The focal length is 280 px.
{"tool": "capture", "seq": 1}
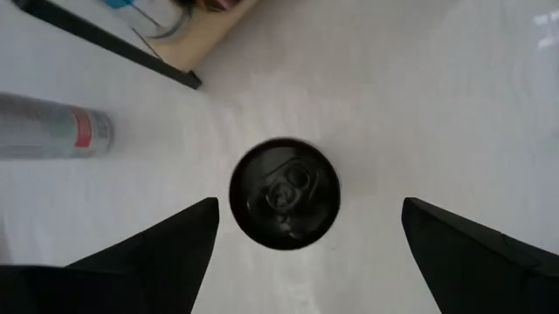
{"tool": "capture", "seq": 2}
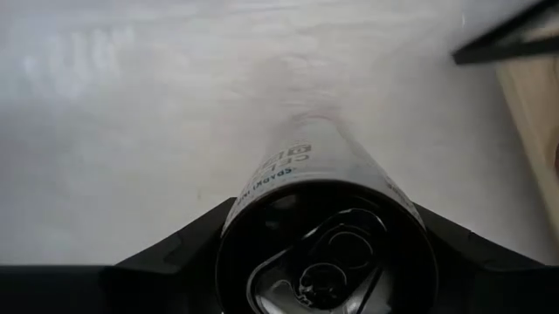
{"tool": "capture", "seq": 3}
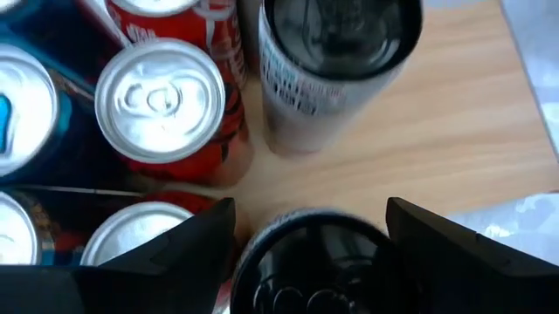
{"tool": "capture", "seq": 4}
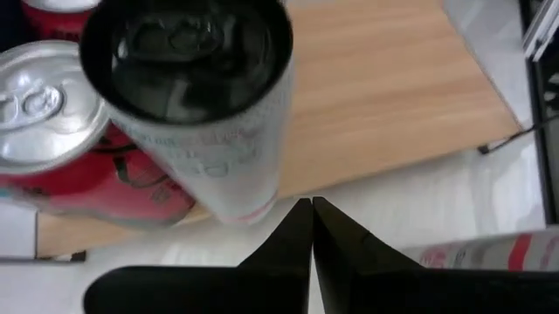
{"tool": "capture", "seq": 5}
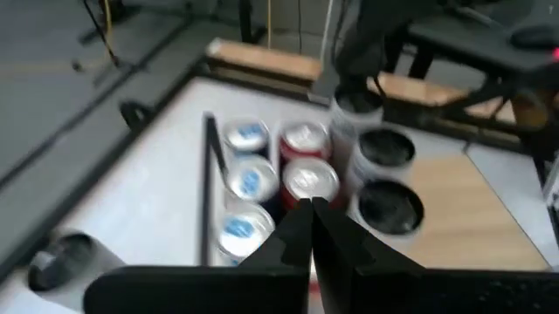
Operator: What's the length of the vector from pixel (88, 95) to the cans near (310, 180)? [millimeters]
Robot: 2169
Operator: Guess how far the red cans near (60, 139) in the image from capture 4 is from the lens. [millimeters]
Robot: 97
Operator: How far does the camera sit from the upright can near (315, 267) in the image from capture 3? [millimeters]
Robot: 79
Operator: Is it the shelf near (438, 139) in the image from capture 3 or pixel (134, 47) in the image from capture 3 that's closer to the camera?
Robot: pixel (134, 47) in the image from capture 3
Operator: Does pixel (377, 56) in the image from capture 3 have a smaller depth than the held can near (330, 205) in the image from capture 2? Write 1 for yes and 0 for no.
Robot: 0
